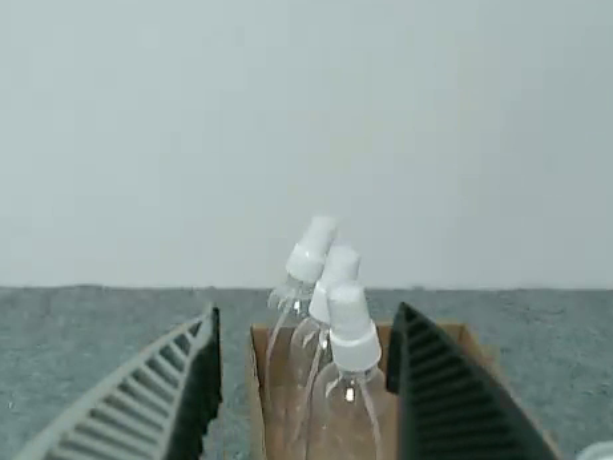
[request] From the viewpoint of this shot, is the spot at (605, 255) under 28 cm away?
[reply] No
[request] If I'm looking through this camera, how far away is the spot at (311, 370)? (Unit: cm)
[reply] 35.2
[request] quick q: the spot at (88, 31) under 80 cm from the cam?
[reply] Yes
